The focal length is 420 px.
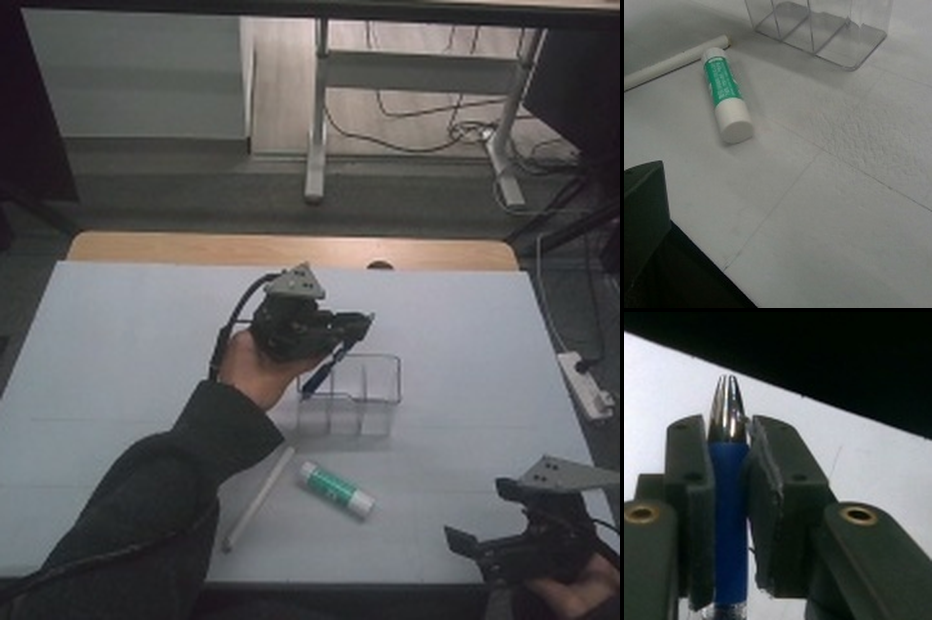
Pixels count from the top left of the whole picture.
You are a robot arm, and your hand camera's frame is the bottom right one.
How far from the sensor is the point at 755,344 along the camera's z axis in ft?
3.74

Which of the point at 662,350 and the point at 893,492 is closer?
the point at 893,492

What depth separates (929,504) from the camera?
378 mm

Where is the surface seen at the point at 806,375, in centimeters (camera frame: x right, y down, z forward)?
(6.6, -23.4, 114.8)

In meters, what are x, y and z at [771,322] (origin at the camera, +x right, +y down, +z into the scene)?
(-0.023, -0.357, 1.096)

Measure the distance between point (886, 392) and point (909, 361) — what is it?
89 millimetres

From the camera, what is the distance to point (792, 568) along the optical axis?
0.09 m

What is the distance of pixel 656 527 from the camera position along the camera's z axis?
0.232 feet

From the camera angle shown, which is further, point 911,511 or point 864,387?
point 864,387

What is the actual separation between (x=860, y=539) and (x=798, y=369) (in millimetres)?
1102

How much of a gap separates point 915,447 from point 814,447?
4.18 inches

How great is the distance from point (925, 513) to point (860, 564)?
1.044ft

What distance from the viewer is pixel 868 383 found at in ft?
3.66

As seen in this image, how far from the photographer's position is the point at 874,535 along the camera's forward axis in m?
0.08

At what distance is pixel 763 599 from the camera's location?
0.27 m

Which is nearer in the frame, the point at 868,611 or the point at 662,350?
the point at 868,611

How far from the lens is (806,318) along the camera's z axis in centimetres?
106.7
